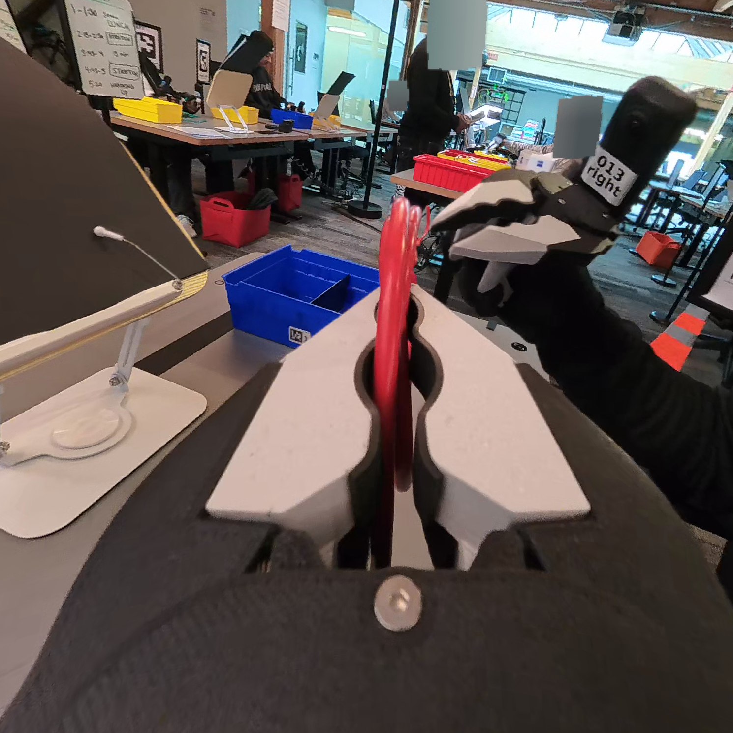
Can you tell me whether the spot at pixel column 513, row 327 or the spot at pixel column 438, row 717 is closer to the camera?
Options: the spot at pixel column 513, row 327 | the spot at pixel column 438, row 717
the spot at pixel column 438, row 717
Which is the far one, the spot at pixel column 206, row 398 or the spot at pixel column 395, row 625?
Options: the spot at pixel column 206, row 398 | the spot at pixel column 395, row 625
the spot at pixel column 206, row 398
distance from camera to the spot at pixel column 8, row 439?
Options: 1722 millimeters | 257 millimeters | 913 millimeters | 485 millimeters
485 millimeters
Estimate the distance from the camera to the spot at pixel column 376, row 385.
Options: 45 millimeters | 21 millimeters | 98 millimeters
98 millimeters
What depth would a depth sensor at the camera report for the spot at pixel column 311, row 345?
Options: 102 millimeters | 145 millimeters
102 millimeters
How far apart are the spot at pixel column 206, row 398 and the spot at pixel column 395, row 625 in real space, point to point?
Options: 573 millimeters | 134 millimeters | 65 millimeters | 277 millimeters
573 millimeters
